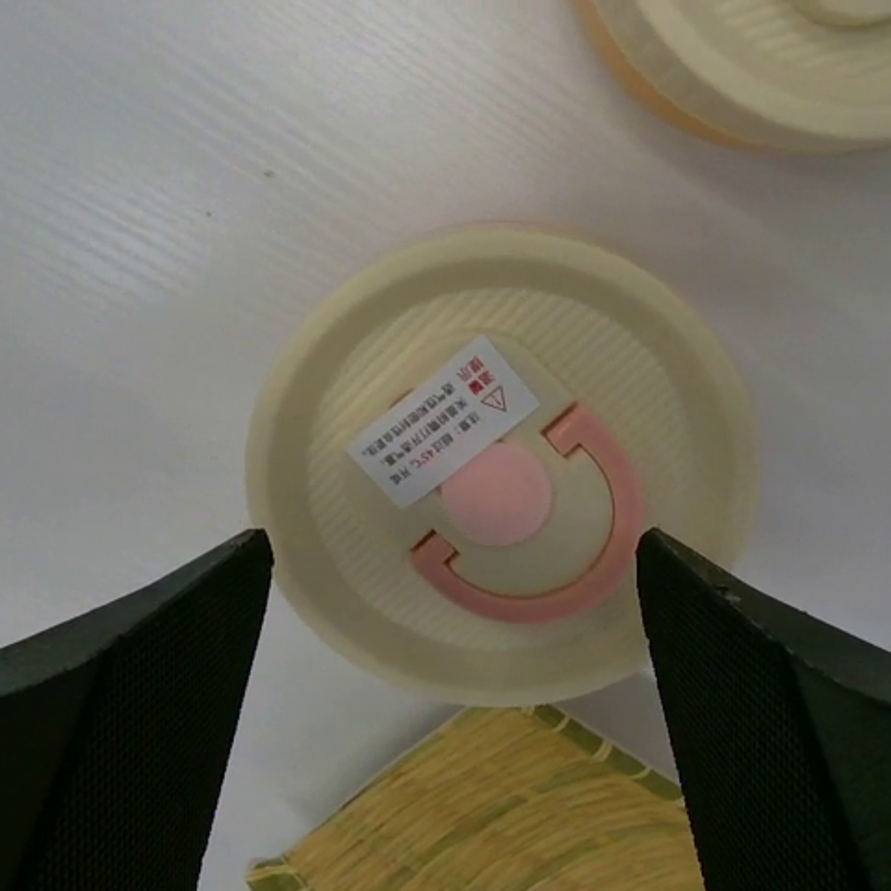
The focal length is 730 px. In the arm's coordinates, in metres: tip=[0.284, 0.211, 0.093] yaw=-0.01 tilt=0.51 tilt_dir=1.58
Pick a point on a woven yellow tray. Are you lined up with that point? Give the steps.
Woven yellow tray: pixel (515, 799)
Going straight down, the gripper lands at: (447, 513)
Error right in the image ≈ 0.023 m
Error up in the image ≈ -0.129 m
Image right, in the arm's axes = (cos(yaw), sin(yaw)) = (cos(-0.01), sin(-0.01)) = (1.000, -0.010)
Image up, in the arm's axes = (-sin(yaw), cos(yaw)) = (0.010, 1.000)
Move = error right * image right + error up * image up = 0.023 * (1.000, -0.010) + (-0.129) * (0.010, 1.000) = (0.022, -0.129) m
New position = tip + move = (0.284, 0.211) + (0.022, -0.129) = (0.306, 0.082) m
Length of the move = sqrt(0.022^2 + (-0.129)^2) = 0.131 m
Lined up (within 0.02 m)? 0.131 >= 0.02, so no
